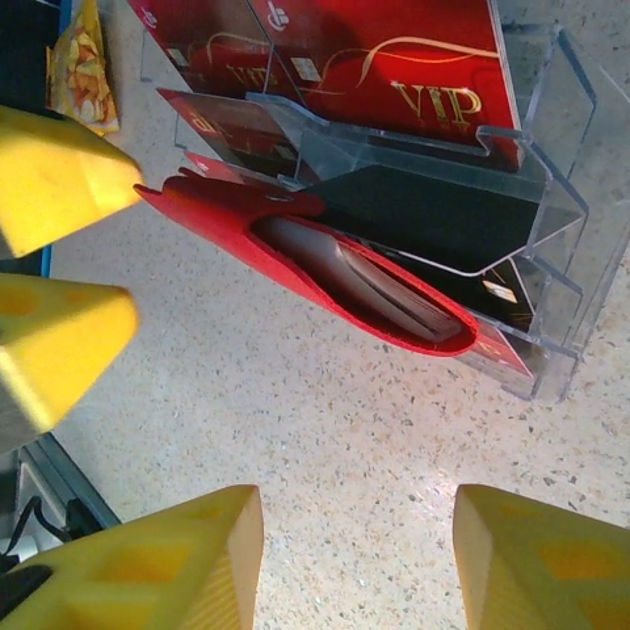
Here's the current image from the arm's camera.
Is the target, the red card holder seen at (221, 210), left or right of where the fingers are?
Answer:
From what I can see, left.
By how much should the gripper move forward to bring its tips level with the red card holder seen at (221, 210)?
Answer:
0.067 m along the approach axis.
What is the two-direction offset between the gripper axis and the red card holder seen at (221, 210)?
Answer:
It's 0.036 m to the left and 0.038 m up.
